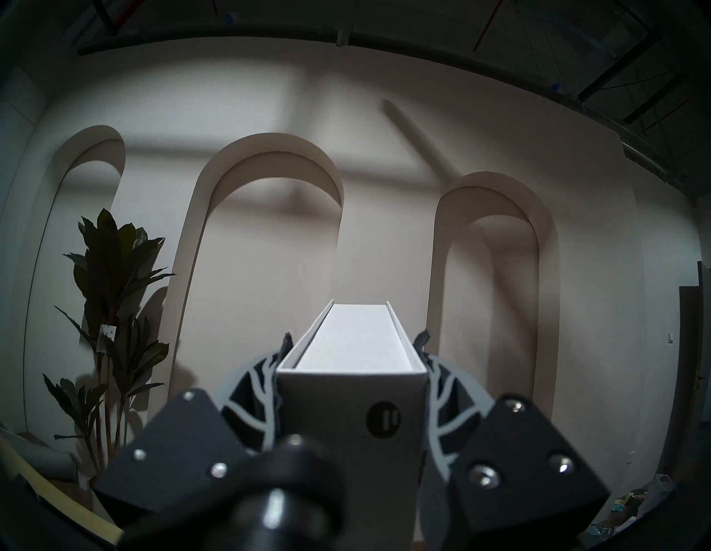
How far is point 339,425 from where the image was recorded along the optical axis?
0.077 meters

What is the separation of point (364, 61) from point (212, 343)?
1.949 meters

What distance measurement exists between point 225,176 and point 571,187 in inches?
86.10

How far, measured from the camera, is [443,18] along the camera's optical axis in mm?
2636

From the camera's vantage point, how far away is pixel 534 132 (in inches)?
62.80

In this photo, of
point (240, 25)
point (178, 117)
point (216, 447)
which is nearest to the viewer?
point (216, 447)

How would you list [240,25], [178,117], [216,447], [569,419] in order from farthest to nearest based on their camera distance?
[240,25] > [178,117] > [569,419] > [216,447]

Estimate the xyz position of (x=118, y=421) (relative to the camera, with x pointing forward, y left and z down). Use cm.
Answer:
(108.2, 113.6, 70.5)

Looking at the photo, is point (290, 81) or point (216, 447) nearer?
point (216, 447)

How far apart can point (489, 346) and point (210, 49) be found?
262.7cm

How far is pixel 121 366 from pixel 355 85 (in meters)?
1.958

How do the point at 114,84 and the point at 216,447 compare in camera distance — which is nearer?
the point at 216,447

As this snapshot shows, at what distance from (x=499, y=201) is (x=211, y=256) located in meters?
1.817

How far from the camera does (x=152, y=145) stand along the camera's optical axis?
1.375 meters

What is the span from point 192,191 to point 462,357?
1.736 metres

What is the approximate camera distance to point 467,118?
1.561 metres

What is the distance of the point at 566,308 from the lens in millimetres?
1393

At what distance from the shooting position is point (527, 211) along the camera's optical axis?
165.5 centimetres

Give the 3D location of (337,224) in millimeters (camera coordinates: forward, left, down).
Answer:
(1578, 85, -306)

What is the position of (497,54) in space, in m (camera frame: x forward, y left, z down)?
(2.918, -1.874, -2.874)

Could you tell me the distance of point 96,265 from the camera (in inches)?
37.46

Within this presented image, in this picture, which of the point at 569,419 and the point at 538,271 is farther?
the point at 538,271

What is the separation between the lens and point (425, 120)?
60.24 inches
